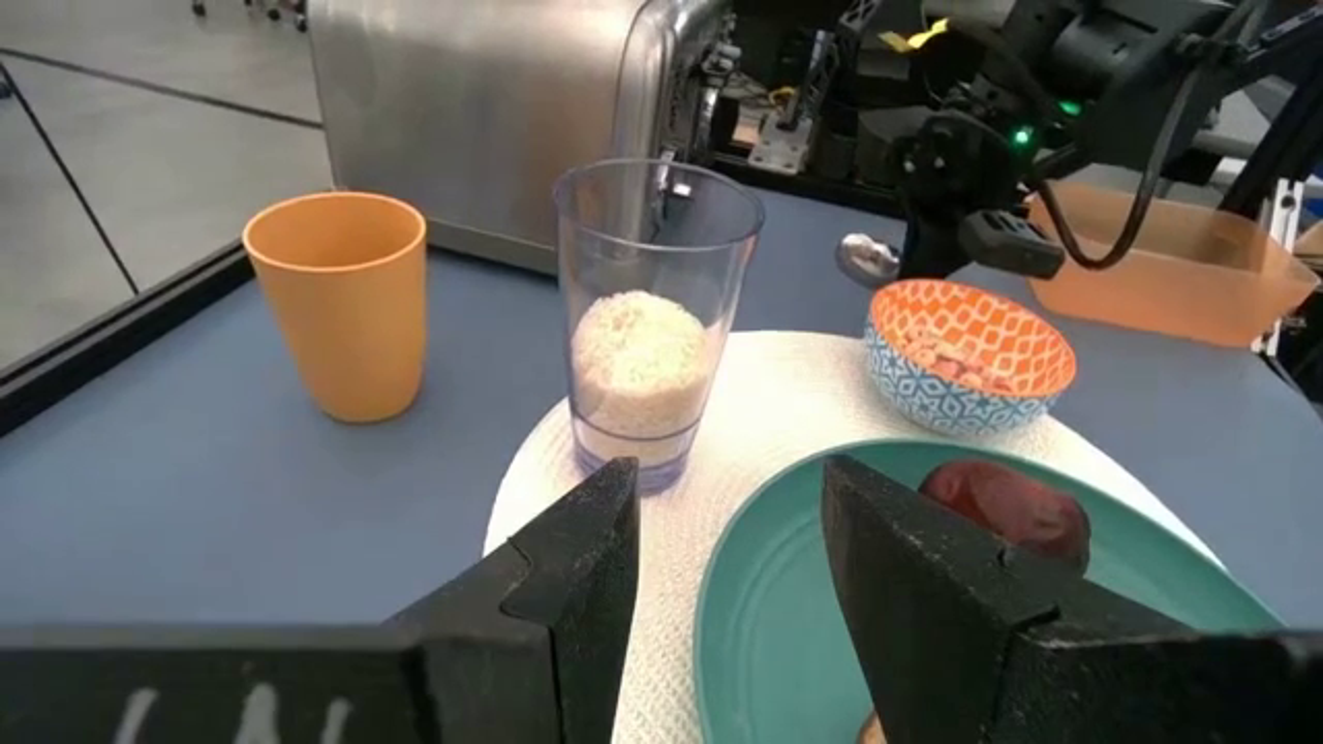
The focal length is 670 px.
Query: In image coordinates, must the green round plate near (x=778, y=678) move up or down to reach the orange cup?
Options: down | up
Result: up
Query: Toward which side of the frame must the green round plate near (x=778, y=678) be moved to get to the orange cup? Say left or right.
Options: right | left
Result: left
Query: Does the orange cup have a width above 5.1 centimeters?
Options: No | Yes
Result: Yes
